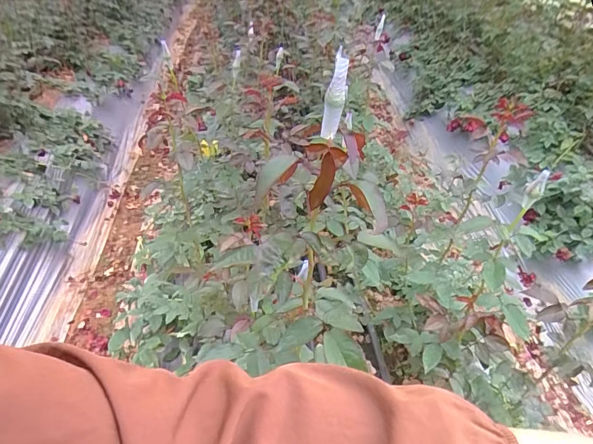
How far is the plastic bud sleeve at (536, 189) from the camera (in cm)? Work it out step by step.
Endpoints: (521, 201), (550, 174)
Real span ≈ 5.1 cm
Span in pixels = √((550 − 521)² + (201 − 174)²) = 40 px
Focal length ≈ 410 px
Depth = focal length × real span ÷ span in pixels = 410 × 5.1 ÷ 40 = 52.3 cm
